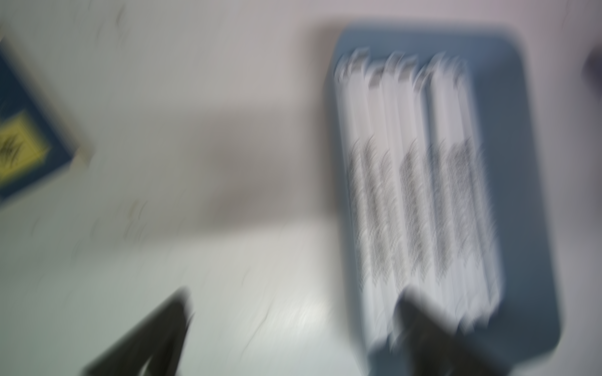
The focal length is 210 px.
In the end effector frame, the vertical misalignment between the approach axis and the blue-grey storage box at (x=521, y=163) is 1.5 centimeters up.
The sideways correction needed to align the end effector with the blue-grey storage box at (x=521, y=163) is 21.4 centimeters to the right.
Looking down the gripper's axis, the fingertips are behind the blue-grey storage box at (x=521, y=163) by 12.6 centimeters.
